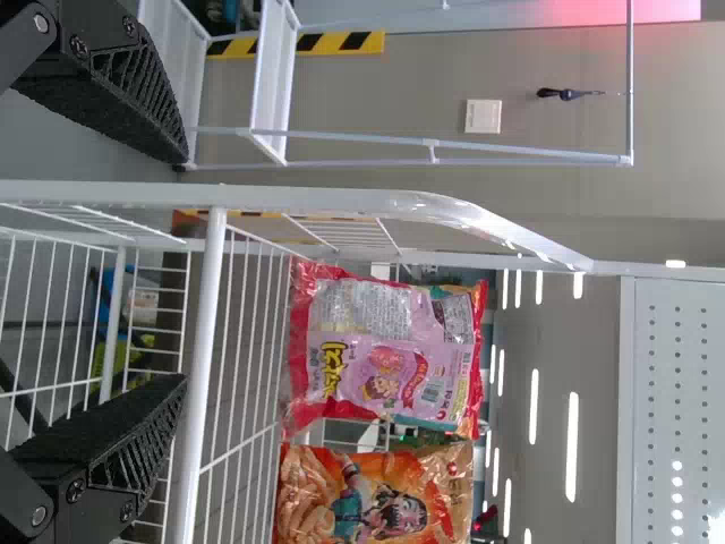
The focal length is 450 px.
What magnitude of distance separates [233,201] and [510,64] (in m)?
1.528

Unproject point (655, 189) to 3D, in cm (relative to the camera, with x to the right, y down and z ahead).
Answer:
(92.5, -24.5, 138.9)

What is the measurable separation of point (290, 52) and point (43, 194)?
148.5 centimetres

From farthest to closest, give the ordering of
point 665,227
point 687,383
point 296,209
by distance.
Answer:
1. point 665,227
2. point 687,383
3. point 296,209

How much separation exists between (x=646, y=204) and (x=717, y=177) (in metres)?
0.221

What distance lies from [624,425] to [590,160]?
1001 mm

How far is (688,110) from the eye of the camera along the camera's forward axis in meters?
1.402

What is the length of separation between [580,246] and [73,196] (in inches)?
71.08

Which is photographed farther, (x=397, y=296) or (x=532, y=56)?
(x=532, y=56)

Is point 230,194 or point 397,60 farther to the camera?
point 397,60

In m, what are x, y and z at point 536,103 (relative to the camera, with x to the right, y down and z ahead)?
(0.591, -0.555, 1.497)

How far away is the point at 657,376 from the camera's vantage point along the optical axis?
0.465 m

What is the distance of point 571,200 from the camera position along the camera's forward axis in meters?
1.433

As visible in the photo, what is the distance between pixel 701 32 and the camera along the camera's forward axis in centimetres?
142.6

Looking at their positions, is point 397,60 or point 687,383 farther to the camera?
point 397,60

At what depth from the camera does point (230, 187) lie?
295 mm

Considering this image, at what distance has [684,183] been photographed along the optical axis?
1.375 metres

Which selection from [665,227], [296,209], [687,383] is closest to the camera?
[296,209]

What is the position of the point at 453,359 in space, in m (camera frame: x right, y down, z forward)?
(0.098, 0.098, 0.473)

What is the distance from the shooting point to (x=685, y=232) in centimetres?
150.5

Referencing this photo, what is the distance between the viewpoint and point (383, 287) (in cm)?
49.8

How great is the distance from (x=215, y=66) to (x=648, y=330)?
1.799 meters

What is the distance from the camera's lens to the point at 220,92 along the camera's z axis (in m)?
1.753
